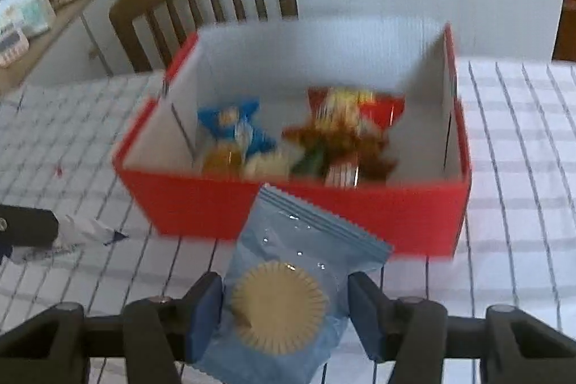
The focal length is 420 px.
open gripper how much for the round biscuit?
Approx. 3 cm.
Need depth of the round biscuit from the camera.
Approx. 14 cm.
